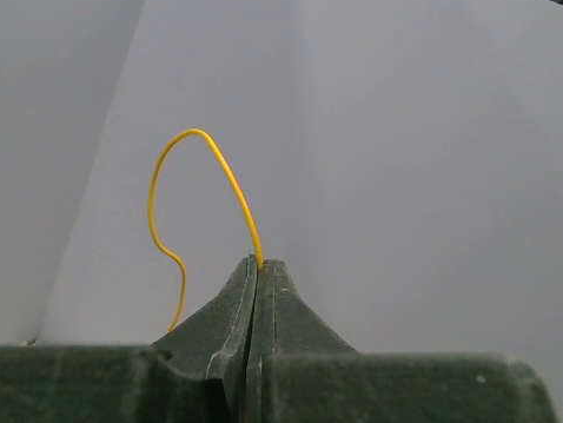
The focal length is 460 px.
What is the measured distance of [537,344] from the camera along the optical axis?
66.6 cm

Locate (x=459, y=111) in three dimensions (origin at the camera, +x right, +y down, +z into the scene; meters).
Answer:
(0.251, -0.141, 0.647)

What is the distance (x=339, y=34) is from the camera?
2.235ft

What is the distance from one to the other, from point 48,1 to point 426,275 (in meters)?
0.665

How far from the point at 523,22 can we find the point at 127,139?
653 millimetres

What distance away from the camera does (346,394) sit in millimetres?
33

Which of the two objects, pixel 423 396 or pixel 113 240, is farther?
pixel 113 240

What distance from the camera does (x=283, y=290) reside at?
11.4 centimetres

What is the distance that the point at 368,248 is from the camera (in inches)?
28.46

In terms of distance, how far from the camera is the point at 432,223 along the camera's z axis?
684 millimetres

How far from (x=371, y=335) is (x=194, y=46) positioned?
1.815ft

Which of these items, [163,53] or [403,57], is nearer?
[403,57]

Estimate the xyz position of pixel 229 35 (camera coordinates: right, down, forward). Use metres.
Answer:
(-0.084, -0.280, 0.736)

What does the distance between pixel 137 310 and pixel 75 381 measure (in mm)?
927

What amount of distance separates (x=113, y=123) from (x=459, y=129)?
23.25 inches

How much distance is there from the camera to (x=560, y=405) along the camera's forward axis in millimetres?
671

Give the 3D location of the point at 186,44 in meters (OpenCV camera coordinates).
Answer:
(-0.157, -0.277, 0.763)

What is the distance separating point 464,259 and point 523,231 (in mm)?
89

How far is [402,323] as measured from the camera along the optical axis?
2.383 ft

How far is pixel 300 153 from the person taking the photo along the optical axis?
2.402 ft

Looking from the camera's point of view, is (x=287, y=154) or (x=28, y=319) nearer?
(x=287, y=154)

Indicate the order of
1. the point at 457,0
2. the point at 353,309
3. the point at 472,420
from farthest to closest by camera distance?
1. the point at 353,309
2. the point at 457,0
3. the point at 472,420

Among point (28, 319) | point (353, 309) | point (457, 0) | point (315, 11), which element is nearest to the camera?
point (457, 0)
